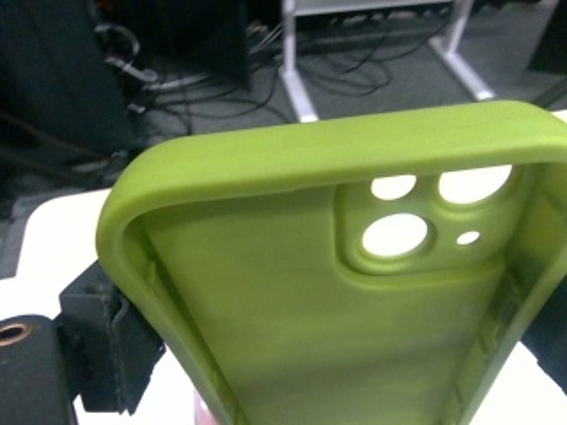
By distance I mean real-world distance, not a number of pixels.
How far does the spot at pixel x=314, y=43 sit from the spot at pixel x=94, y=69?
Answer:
I'd say 105 cm.
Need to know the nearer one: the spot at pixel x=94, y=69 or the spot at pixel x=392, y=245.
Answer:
It looks like the spot at pixel x=392, y=245 is nearer.
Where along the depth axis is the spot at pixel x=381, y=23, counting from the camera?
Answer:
190 cm, roughly.
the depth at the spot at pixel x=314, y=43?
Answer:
Around 182 cm.
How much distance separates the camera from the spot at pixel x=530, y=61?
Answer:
The depth is 137 cm.
